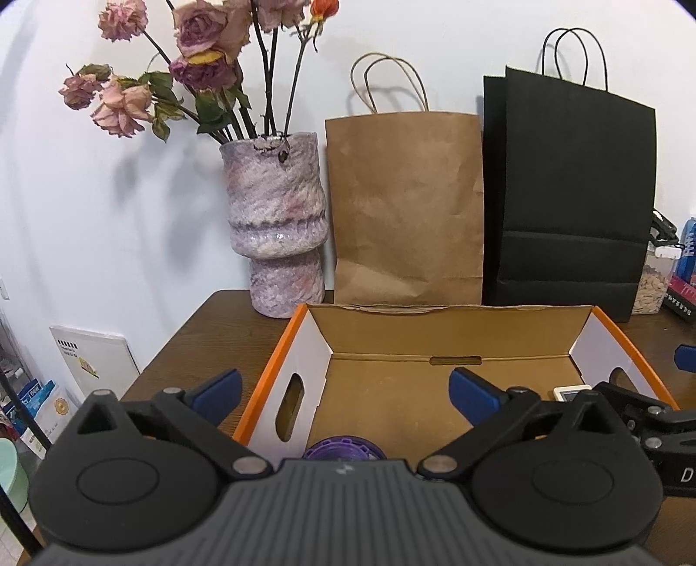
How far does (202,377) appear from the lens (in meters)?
0.332

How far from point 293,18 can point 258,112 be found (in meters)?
0.212

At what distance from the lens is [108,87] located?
0.723 feet

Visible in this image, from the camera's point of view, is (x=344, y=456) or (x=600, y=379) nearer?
(x=344, y=456)

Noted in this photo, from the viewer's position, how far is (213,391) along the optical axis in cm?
11.0

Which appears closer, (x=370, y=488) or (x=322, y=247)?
(x=370, y=488)

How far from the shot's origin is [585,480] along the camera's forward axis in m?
0.043

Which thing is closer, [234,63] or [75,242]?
[234,63]

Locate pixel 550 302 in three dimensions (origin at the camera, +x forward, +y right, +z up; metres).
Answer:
(0.371, 0.273, -0.016)

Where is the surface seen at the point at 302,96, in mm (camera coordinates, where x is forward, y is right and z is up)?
(404, -63, 280)

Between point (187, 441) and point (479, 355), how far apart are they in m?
0.326

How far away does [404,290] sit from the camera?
42.9 centimetres

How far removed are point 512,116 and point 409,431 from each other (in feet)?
1.135

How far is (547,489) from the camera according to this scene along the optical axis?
44mm

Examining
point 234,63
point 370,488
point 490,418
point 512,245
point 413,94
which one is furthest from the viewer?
point 413,94

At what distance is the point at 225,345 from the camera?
0.388 m

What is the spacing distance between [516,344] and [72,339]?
3.603 ft

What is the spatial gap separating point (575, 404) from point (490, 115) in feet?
1.277

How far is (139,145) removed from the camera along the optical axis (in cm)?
46.0

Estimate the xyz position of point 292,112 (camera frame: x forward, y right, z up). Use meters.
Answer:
(0.416, -0.077, 0.259)

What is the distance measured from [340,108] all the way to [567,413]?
1.484 ft

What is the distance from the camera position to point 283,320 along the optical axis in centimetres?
43.6

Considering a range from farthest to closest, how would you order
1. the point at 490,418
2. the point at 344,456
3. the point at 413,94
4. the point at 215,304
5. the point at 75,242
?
the point at 75,242 → the point at 215,304 → the point at 413,94 → the point at 344,456 → the point at 490,418
